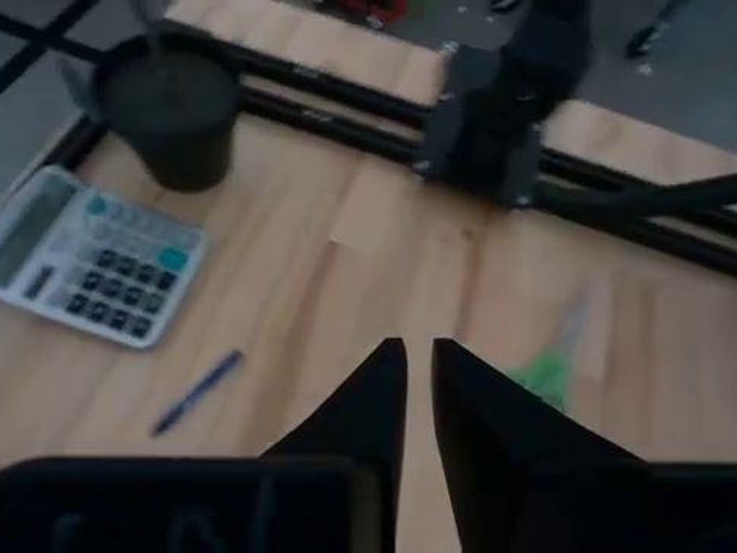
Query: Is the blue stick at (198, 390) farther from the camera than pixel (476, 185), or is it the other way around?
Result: pixel (476, 185)
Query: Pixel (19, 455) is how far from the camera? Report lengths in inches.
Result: 14.1 in
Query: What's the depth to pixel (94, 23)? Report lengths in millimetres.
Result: 1831 mm
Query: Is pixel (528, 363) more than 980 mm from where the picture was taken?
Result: no
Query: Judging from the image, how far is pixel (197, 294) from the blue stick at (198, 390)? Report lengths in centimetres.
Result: 8.6 cm
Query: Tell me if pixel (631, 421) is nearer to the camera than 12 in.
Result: no
